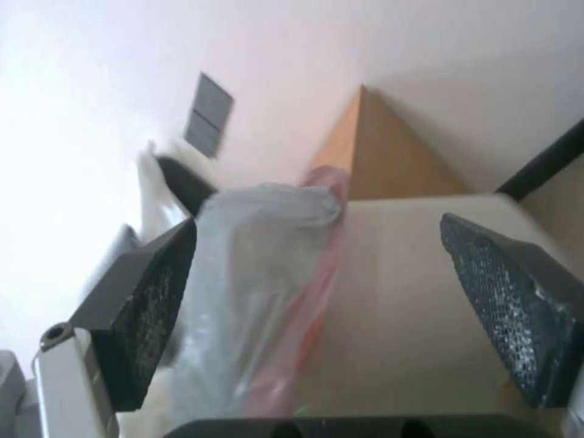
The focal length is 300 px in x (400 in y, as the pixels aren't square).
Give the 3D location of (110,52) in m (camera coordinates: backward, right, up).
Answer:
(-0.738, -0.459, 0.320)

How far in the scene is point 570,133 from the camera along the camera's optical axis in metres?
0.61

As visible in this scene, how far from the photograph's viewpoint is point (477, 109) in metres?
0.63

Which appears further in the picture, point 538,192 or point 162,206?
point 162,206

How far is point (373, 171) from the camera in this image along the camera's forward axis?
514mm

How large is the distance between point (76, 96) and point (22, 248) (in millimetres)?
665

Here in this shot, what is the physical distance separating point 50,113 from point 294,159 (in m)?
0.73

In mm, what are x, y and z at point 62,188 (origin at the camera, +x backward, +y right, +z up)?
(-1039, -814, 86)

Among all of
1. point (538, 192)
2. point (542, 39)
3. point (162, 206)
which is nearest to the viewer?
point (542, 39)

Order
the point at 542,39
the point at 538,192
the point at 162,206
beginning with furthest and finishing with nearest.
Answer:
the point at 162,206
the point at 538,192
the point at 542,39

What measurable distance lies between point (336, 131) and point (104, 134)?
2.316ft

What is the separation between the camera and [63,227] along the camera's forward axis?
3.696ft

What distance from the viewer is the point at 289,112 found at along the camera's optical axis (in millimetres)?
740

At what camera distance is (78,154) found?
0.95 m

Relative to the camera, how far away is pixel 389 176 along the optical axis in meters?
0.54

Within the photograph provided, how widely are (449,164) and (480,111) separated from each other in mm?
113

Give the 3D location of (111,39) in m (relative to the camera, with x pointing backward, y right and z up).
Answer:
(-0.720, -0.445, 0.336)

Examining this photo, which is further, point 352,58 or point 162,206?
point 162,206

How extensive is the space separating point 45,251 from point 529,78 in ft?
5.28

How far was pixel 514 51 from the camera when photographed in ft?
1.84

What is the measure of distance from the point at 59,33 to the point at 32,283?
886 millimetres

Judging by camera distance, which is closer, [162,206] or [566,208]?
[566,208]

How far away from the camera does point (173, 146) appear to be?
87.8 cm
